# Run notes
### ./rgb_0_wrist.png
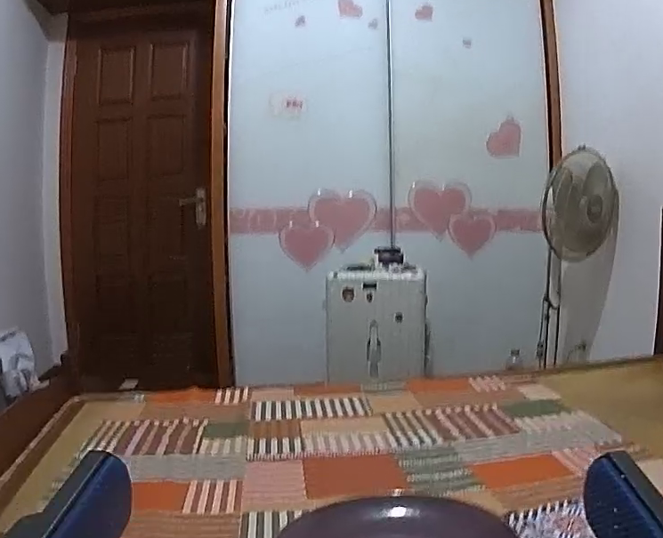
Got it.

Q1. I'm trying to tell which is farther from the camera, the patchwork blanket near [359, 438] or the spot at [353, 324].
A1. The spot at [353, 324].

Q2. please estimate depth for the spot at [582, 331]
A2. 7.2 ft.

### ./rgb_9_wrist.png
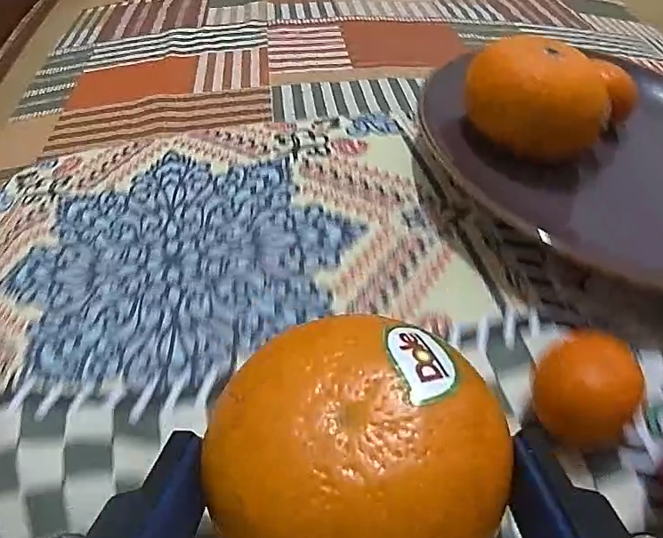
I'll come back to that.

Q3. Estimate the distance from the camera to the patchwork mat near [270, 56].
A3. 2.4 ft.

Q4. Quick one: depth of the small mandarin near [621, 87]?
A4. 0.8 ft.

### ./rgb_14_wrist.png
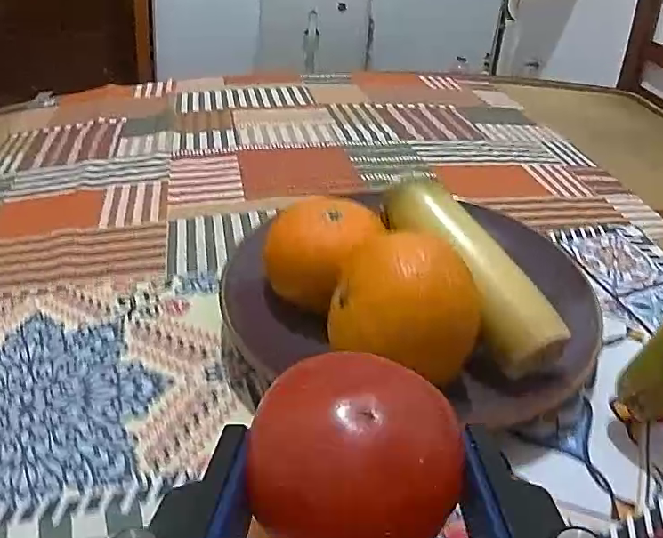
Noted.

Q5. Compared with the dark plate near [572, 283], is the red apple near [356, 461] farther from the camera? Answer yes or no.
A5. No.

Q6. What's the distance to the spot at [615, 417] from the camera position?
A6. 0.8 ft.

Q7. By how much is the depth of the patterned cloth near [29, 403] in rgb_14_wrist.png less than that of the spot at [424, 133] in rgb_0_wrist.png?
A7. 6.9 ft.

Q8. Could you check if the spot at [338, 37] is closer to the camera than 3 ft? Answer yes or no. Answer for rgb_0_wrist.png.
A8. No.

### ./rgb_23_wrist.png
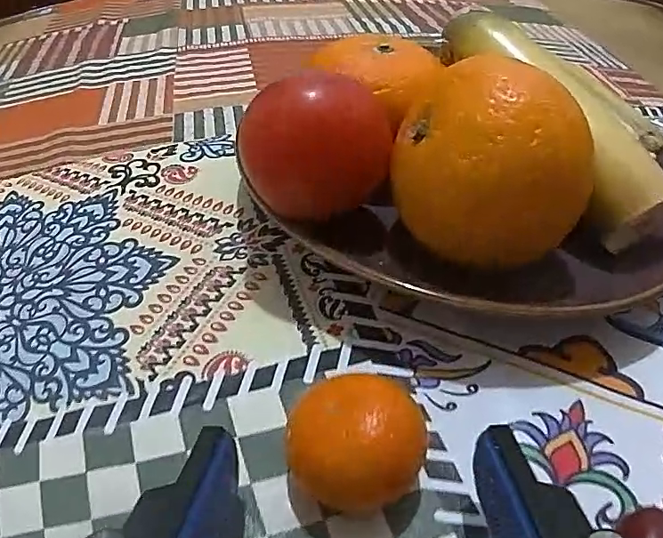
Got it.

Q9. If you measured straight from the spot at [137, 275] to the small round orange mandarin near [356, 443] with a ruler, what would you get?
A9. 0.4 ft.

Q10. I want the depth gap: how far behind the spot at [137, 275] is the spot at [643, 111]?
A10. 0.4 ft.

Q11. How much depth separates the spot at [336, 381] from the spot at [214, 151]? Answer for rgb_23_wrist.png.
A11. 0.4 ft.

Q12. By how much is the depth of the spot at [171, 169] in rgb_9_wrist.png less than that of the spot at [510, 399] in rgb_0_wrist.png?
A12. 3.6 ft.

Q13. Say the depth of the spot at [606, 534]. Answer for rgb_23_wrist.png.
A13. 0.2 ft.

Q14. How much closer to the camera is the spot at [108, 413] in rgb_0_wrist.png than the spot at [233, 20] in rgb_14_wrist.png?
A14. 2.2 ft.

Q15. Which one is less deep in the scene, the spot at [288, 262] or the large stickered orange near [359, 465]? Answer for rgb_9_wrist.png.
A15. The large stickered orange near [359, 465].

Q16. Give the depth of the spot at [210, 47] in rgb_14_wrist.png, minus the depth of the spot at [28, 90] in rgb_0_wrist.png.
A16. -1.4 ft.

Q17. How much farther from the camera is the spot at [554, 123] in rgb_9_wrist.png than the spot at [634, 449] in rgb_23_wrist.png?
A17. 0.2 ft.

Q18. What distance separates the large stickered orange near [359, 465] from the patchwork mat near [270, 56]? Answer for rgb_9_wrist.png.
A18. 2.4 ft.

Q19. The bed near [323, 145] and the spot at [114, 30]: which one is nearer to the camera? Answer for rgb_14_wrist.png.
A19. The bed near [323, 145].

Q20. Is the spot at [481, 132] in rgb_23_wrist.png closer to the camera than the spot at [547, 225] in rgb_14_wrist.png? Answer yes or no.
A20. Yes.

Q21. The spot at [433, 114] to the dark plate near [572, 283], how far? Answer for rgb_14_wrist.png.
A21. 3.0 ft.

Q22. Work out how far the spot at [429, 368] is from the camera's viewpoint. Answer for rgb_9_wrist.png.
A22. 0.3 ft.

